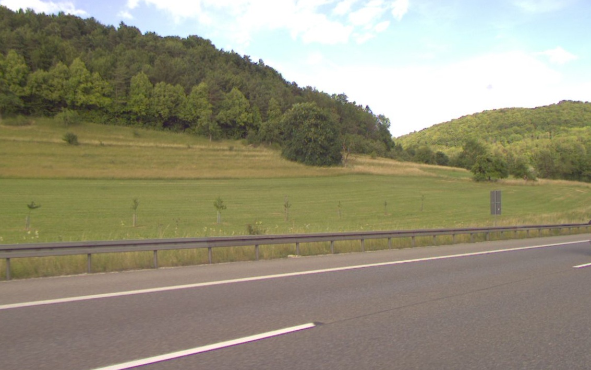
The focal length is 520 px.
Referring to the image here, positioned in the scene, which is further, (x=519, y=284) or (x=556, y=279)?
(x=556, y=279)

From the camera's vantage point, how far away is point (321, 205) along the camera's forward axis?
7865 cm

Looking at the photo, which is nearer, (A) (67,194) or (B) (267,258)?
(B) (267,258)

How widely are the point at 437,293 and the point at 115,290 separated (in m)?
5.82

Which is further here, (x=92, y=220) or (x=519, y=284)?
(x=92, y=220)

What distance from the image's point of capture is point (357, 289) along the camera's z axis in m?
10.1

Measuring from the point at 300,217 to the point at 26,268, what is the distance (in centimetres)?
5119

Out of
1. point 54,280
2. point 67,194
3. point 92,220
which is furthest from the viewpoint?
point 67,194

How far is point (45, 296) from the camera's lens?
820 cm

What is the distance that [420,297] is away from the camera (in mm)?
9301

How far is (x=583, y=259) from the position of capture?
57.1 feet

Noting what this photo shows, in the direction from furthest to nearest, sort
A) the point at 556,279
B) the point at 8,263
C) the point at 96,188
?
the point at 96,188 > the point at 556,279 > the point at 8,263

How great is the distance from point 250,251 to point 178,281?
25.2 ft

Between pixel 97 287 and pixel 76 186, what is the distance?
68.2m

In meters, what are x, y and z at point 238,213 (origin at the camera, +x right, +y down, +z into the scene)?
(-6.97, 3.29, 61.81)

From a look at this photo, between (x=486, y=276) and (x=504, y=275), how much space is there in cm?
44

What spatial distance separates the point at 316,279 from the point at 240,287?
6.82 feet

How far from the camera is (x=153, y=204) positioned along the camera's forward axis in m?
62.7

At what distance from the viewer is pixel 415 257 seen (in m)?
17.0

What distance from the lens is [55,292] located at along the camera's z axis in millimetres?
8534

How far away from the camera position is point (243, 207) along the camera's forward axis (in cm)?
6845

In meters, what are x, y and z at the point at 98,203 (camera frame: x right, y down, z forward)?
(-23.22, 2.03, 58.53)

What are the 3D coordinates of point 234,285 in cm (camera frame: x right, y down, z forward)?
(-121, 192, 1021)
